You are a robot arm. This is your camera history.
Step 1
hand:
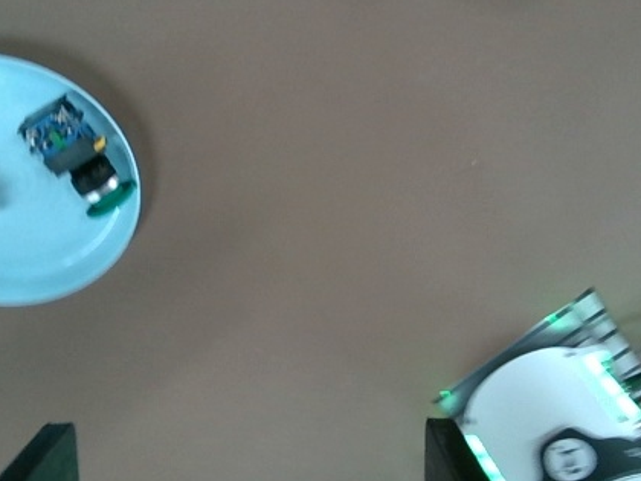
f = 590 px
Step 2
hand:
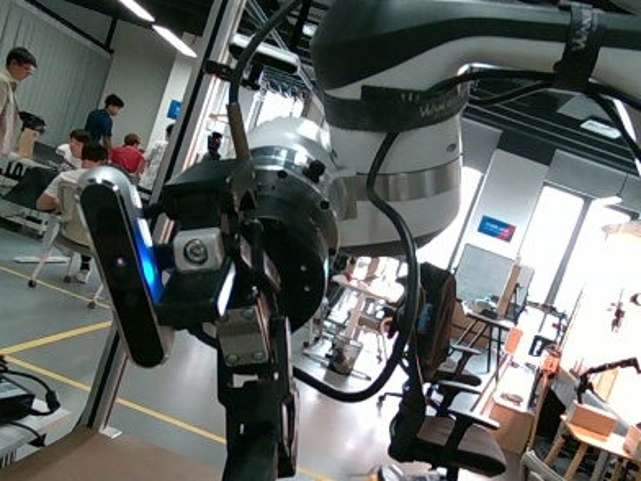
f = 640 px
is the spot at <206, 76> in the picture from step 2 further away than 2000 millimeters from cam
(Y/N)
N.
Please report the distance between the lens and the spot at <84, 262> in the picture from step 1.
Estimated at 436 millimeters.
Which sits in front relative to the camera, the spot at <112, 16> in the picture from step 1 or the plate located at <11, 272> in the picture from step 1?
It's the spot at <112, 16> in the picture from step 1.
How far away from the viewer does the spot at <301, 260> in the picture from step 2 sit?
Somewhere near 381 millimeters.
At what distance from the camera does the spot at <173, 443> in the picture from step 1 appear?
Roughly 573 millimeters from the viewpoint.
